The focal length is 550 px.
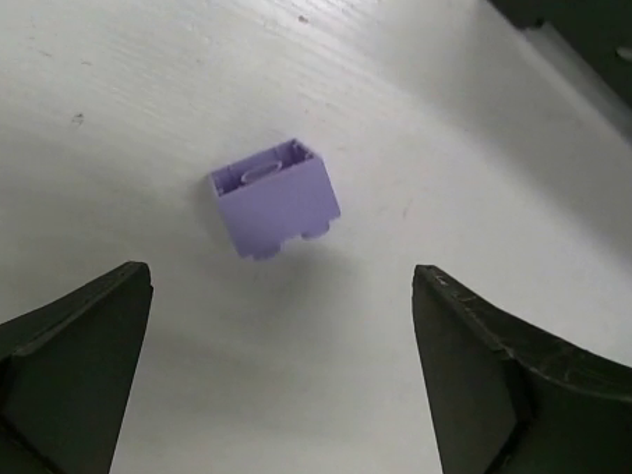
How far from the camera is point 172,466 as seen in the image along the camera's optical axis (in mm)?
209

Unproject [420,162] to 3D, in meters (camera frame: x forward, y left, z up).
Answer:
(0.193, -0.037, 0.026)

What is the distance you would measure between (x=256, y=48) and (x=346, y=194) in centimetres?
5.8

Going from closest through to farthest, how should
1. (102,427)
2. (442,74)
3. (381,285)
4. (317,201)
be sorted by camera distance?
(102,427), (317,201), (442,74), (381,285)

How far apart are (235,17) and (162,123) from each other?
0.039m

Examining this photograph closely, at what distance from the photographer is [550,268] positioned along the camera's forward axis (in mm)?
223

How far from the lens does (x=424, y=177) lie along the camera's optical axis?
196 mm

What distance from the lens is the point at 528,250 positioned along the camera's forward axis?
21.7 centimetres

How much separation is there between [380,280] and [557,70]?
9.9 centimetres

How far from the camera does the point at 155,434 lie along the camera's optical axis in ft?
0.666

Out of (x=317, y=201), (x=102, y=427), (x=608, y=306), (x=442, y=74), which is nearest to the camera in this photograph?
(x=102, y=427)

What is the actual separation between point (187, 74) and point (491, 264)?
0.133 metres

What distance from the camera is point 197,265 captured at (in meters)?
0.185

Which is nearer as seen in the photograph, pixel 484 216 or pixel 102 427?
pixel 102 427

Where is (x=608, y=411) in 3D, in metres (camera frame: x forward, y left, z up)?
(0.057, -0.030, -0.018)

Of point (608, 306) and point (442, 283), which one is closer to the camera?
point (442, 283)

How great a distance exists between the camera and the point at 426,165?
0.637ft

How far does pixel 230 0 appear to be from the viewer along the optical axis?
160 mm

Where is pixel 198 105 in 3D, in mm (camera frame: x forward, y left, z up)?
(168, 36, 41)

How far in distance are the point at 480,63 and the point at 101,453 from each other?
6.42 inches

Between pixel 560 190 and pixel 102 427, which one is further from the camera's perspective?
pixel 560 190

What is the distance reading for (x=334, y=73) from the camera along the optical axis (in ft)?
0.575

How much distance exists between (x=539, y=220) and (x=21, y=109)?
0.607 feet
